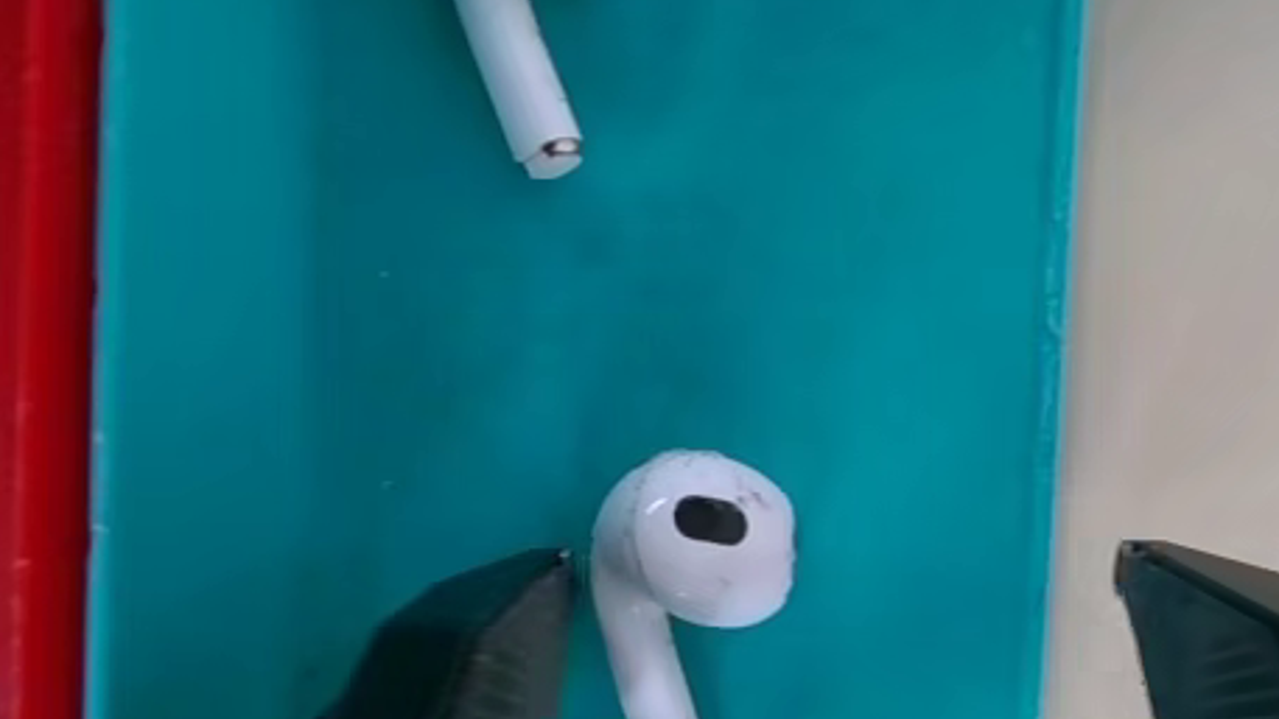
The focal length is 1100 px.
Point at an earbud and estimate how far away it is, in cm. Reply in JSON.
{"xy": [692, 541], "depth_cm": 10.7}
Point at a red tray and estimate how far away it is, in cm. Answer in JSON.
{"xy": [29, 504], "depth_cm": 8.0}
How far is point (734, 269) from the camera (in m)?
0.120
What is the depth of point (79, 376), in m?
0.082
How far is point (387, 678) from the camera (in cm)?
7.2
